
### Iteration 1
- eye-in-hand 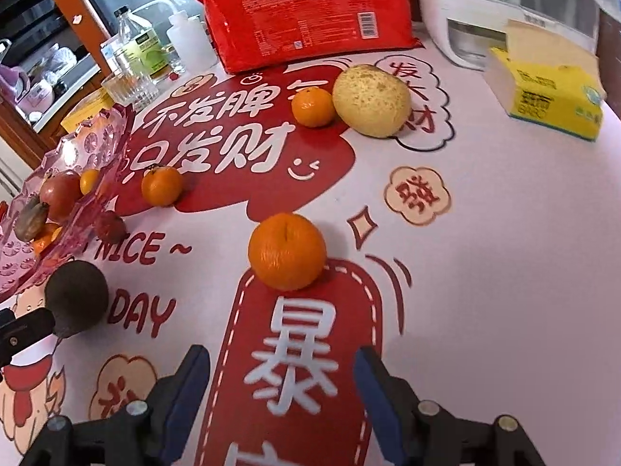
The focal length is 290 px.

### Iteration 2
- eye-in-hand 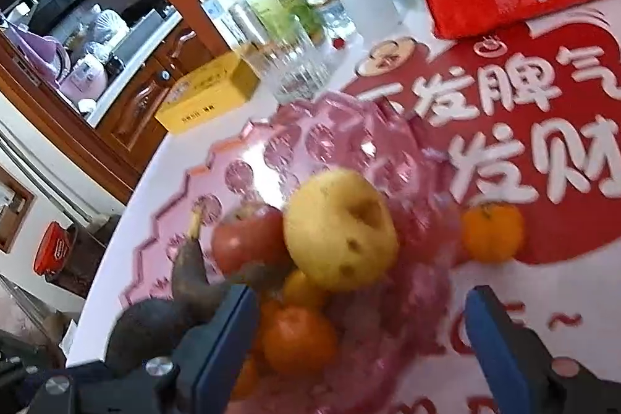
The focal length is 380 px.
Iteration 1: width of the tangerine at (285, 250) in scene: 4.4cm
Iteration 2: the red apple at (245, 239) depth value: 26.0cm
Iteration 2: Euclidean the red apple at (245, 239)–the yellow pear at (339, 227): 9.5cm
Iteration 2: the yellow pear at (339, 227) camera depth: 19.9cm
